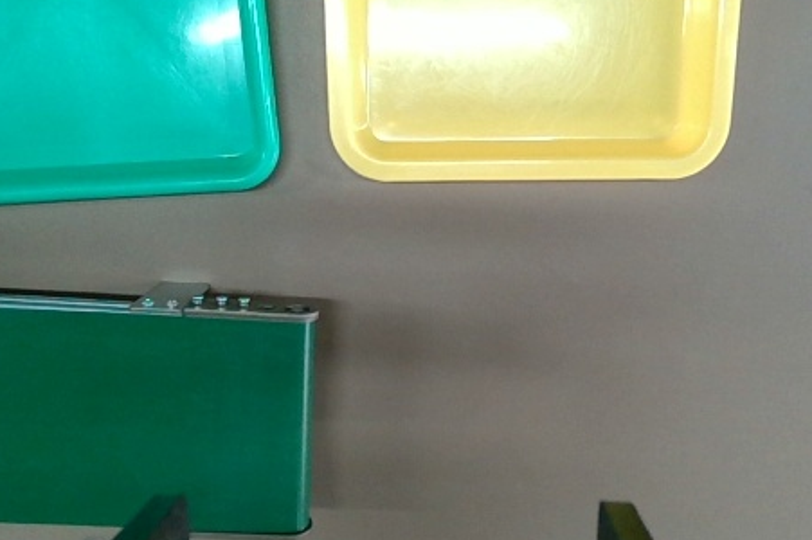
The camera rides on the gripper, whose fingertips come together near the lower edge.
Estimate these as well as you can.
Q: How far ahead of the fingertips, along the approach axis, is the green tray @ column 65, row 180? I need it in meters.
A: 0.311 m
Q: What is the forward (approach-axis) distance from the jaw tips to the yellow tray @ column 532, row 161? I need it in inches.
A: 12.5 in
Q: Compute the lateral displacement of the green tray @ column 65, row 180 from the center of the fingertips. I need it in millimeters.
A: 239 mm left
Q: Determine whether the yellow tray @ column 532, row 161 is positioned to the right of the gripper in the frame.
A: Yes
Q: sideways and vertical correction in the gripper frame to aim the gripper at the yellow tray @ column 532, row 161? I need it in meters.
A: 0.072 m right, 0.093 m up
